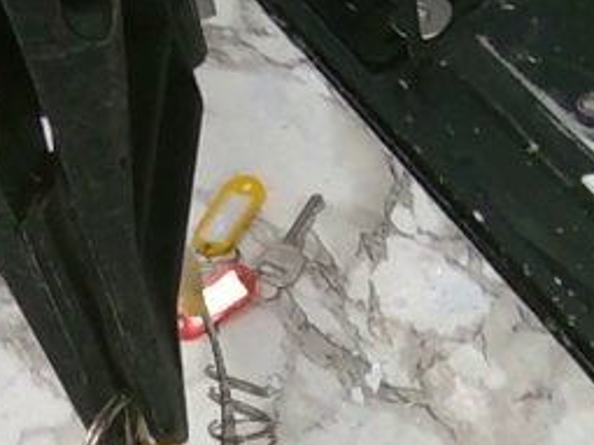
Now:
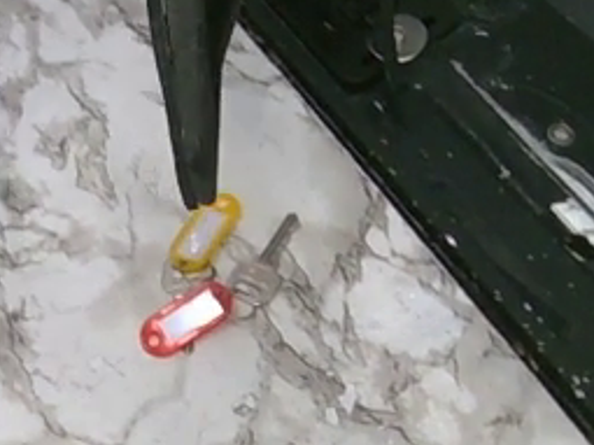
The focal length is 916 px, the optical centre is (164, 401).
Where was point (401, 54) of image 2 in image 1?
[425, 31]
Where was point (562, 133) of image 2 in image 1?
[592, 104]
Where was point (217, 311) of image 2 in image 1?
[241, 293]
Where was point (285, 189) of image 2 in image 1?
[309, 171]
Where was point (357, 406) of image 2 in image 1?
[383, 384]
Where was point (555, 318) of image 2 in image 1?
[586, 291]
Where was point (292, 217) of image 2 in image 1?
[316, 198]
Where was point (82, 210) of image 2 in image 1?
hidden
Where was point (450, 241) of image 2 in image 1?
[478, 216]
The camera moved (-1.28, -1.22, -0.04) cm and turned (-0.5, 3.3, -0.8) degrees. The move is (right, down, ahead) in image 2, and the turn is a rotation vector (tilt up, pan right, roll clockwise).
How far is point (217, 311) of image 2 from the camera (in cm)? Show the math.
Match in image 1: (241, 293)
Lens distortion: small
Without the rotation = (241, 293) rotated by (0.5, -3.3, 0.8) degrees = (190, 286)
Disparity in x = 190 - 217 = -27 px
Pixels from centre = 190 - 164 = 26 px
Depth = (focal length * move right - pixels from centre * move ahead) / disparity = (916 * (-1.28) - 26 * (-0.04)) / (-27) = (-1172.48 - (-1.04)) / (-27) = -1171.44 / (-27) = 43.4 cm
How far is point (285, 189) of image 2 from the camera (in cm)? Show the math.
Match in image 1: (309, 171)
Lens distortion: small
Without the rotation = (309, 171) rotated by (0.5, -3.3, 0.8) degrees = (259, 166)
Disparity in x = 259 - 285 = -26 px
Pixels from centre = 259 - 164 = 95 px
Depth = (focal length * move right - pixels from centre * move ahead) / disparity = (916 * (-1.28) - 95 * (-0.04)) / (-26) = (-1172.48 - (-3.8)) / (-26) = -1168.68 / (-26) = 44.9 cm
